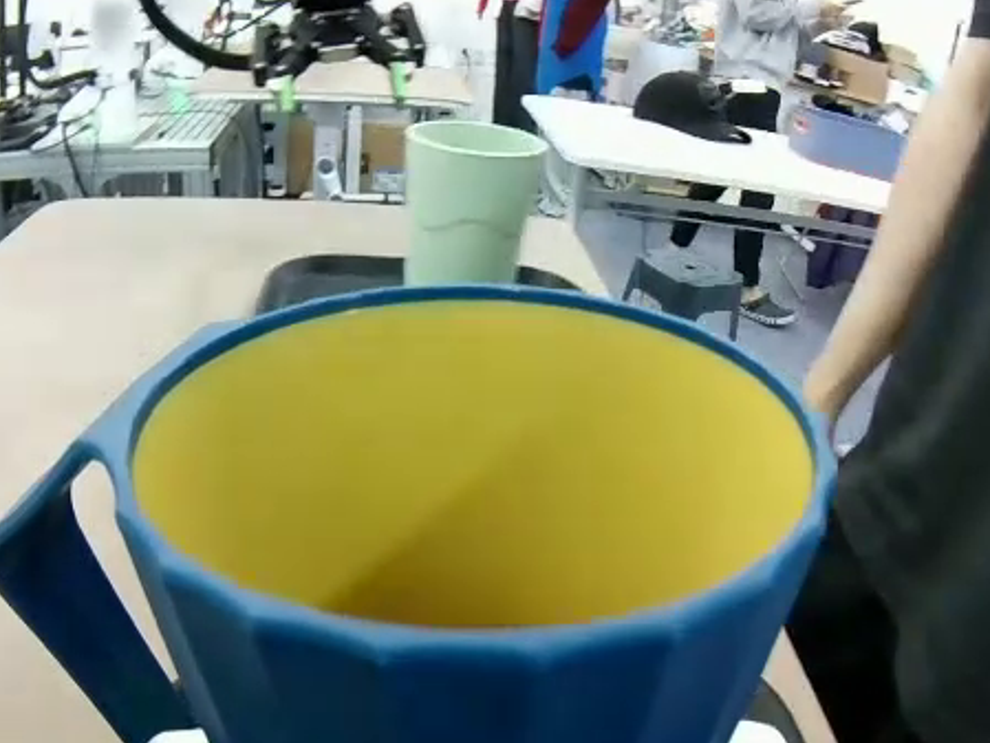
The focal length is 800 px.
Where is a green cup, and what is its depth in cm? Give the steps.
Location: (472, 170)
Edges: (409, 202), (534, 202)
Apparent size = 534 − 409 = 125 px
Actual size ≈ 7.8 cm
Depth = focal length × actual size ÷ apparent size = 800 × 7.8 ÷ 125 = 49.9 cm
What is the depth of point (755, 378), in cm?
9.7
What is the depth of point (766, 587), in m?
0.064
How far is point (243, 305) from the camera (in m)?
0.612
